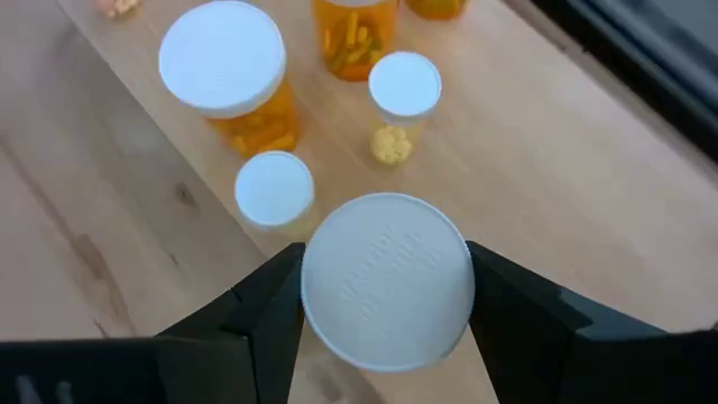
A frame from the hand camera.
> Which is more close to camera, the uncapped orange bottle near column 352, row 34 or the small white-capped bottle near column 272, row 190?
the small white-capped bottle
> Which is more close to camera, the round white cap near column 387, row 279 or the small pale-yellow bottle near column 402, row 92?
the round white cap
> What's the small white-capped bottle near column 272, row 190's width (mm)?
around 26mm
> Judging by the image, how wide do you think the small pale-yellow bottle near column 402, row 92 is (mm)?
around 20mm
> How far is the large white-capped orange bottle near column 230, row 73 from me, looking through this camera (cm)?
around 12.6cm
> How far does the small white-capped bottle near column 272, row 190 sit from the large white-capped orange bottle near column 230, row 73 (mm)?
around 44mm
